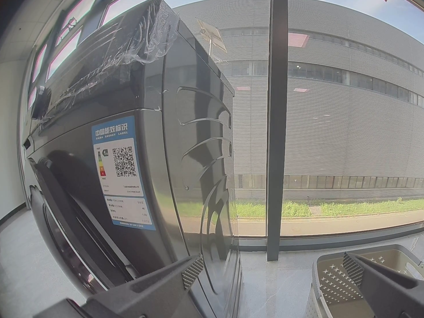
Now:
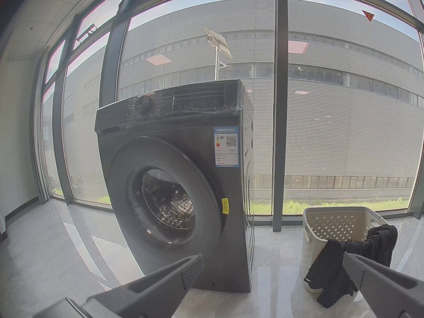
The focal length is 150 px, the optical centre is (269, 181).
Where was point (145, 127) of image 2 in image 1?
out of view
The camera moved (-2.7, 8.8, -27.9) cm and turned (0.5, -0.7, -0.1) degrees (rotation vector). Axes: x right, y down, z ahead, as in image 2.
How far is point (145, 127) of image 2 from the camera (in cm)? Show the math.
In image 1: out of view, so can't triangulate
Estimated depth ~ 34.7 cm
